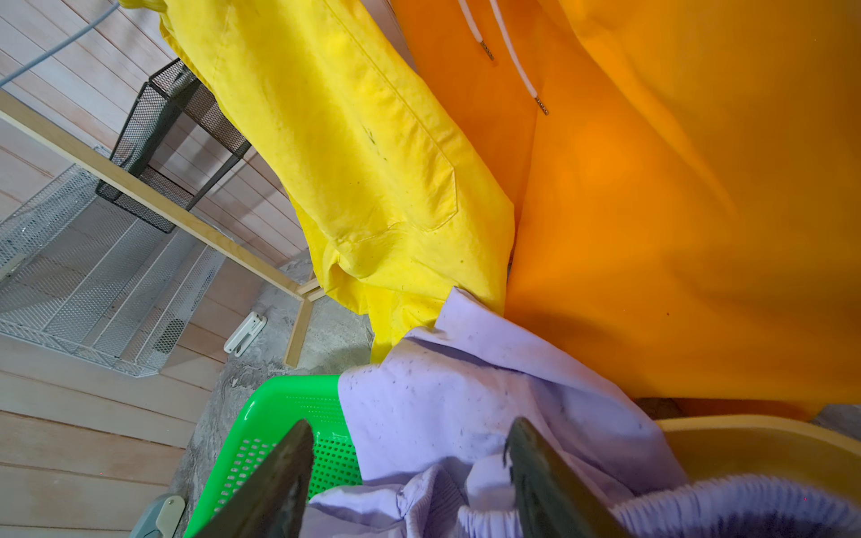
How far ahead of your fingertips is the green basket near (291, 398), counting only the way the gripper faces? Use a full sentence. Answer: Counting only the direction the gripper points, the green basket near (291, 398) is ahead of the jaw tips by 8.1 inches.
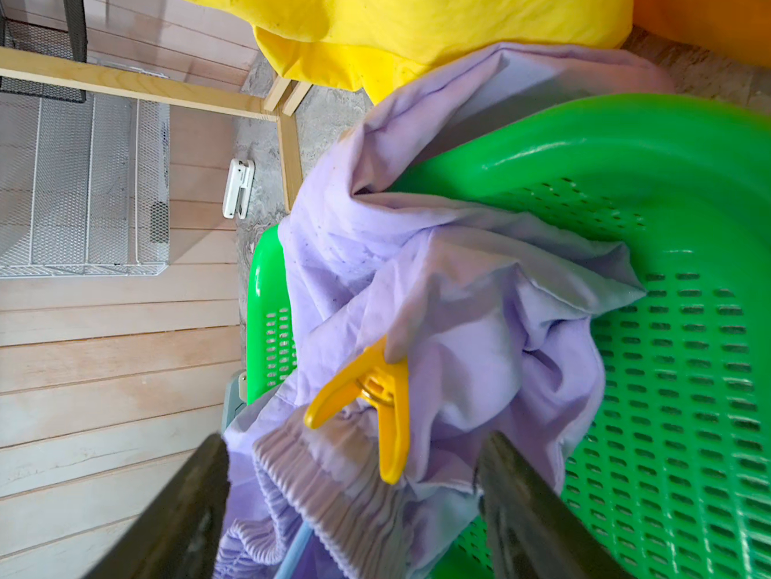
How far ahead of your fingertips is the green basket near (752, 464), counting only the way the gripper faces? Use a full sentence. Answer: Counting only the direction the gripper points, the green basket near (752, 464) is ahead of the jaw tips by 1.4 inches.
